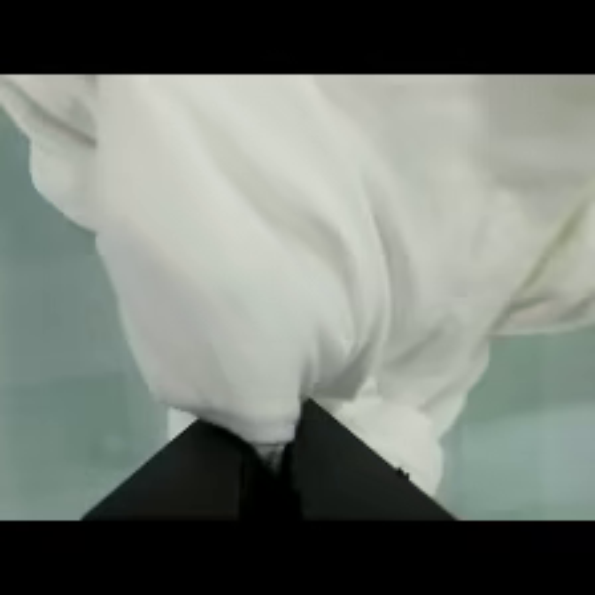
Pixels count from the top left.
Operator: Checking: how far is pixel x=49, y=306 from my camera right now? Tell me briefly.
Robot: Roughly 20.1 centimetres from the viewpoint.
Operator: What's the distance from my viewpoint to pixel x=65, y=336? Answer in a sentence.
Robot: Pixel x=65, y=336 sits about 20.4 centimetres away.
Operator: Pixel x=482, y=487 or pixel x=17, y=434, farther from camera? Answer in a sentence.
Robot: The more distant is pixel x=482, y=487.
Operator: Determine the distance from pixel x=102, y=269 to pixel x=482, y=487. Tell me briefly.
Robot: roughly 16.0 centimetres
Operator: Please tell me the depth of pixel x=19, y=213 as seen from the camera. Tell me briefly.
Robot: Maybe 19.7 centimetres.
